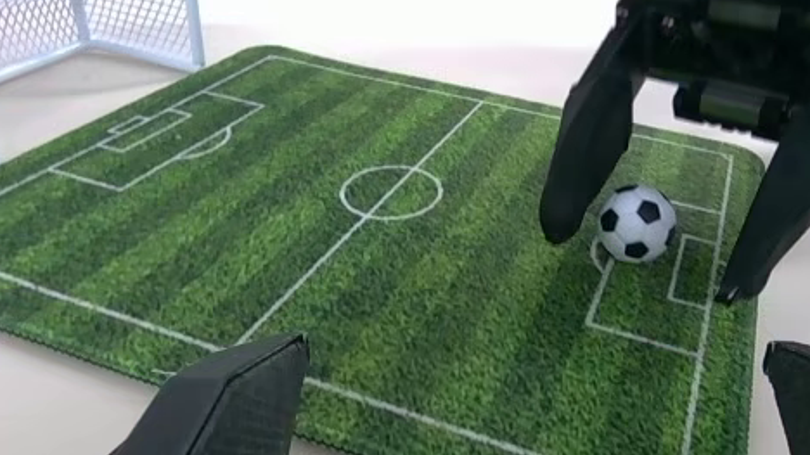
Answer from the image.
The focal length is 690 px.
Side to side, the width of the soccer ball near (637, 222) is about 2.3 cm.
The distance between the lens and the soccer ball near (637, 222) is 19.8 cm.
